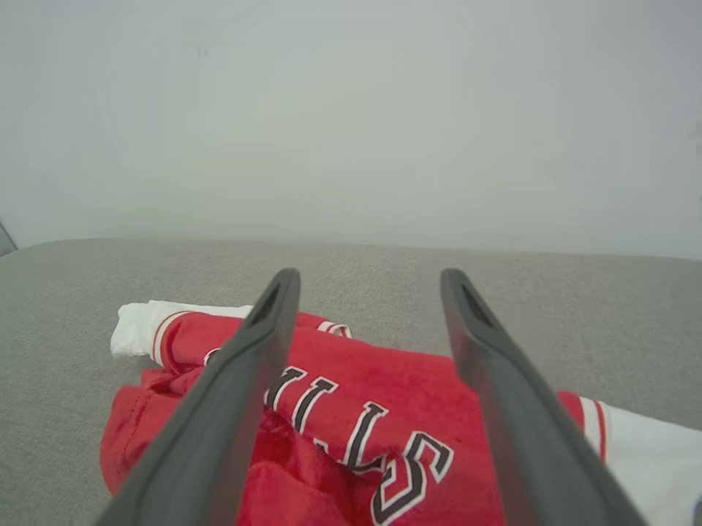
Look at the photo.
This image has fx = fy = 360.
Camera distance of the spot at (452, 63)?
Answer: 463 mm.
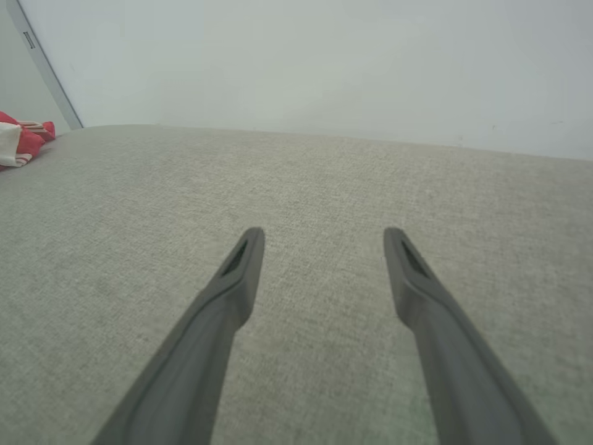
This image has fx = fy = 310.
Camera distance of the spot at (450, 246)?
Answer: 146 mm.
